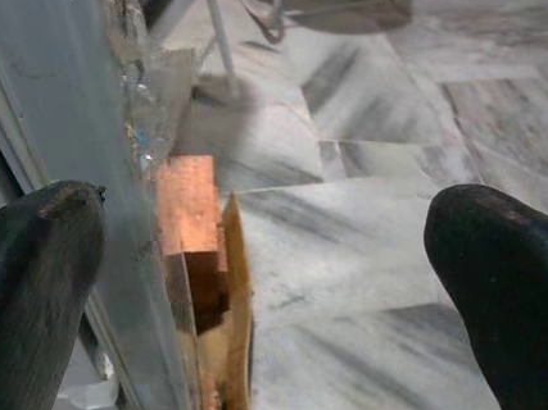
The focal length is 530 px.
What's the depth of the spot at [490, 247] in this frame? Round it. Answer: About 3 inches.
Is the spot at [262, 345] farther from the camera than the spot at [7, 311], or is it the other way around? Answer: The spot at [262, 345].
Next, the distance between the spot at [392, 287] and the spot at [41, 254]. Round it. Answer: About 38 inches.
